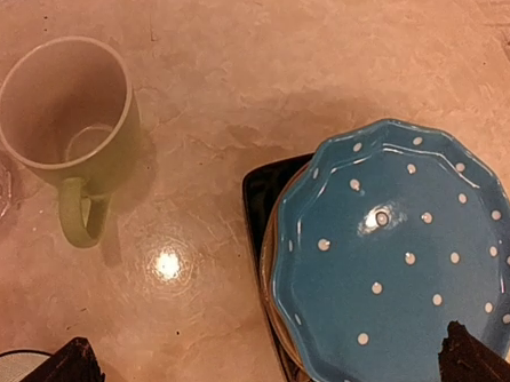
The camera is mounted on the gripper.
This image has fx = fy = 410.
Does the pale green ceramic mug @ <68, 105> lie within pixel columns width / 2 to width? no
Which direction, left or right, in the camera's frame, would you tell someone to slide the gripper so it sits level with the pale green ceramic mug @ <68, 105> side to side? left
